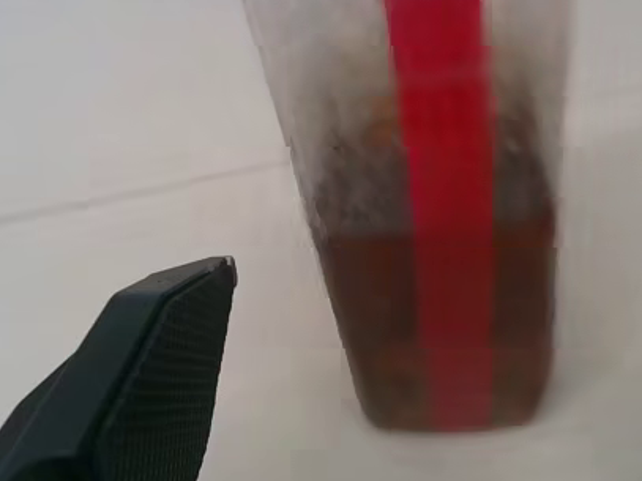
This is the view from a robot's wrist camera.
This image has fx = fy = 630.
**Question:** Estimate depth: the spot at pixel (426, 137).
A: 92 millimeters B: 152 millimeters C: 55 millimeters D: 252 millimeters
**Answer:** A: 92 millimeters

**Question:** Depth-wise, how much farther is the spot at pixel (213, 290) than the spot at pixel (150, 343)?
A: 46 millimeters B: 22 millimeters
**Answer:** B: 22 millimeters

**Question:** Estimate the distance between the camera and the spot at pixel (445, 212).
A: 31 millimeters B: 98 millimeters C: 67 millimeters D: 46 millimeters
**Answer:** B: 98 millimeters

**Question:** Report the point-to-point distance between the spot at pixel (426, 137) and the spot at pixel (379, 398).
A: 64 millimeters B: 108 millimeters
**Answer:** A: 64 millimeters

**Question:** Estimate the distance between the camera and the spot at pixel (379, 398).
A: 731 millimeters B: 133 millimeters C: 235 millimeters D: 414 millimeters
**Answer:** B: 133 millimeters

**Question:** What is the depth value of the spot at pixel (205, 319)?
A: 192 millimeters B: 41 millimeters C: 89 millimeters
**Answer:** C: 89 millimeters

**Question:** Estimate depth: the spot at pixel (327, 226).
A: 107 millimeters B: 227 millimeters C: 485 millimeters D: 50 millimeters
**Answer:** A: 107 millimeters

